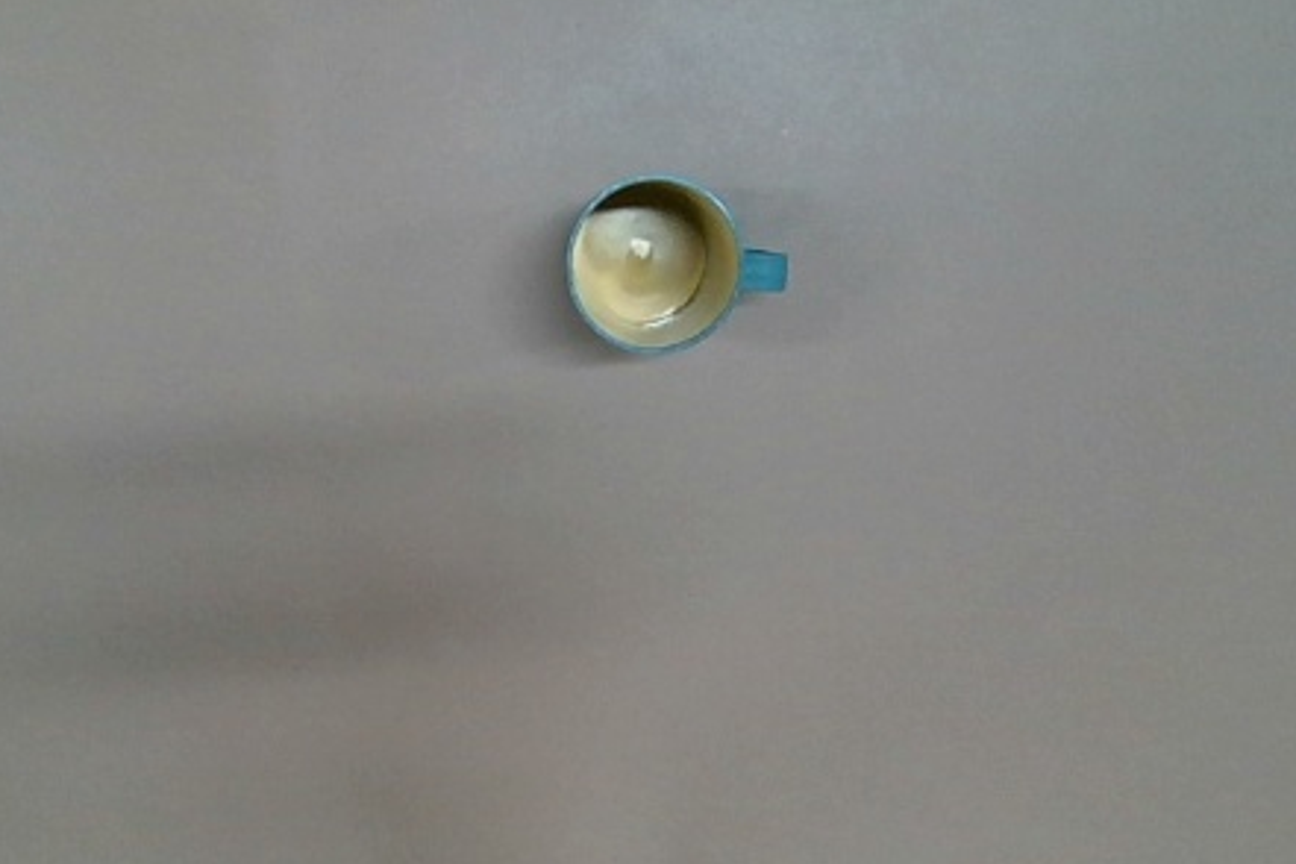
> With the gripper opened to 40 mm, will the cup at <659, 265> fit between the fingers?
no
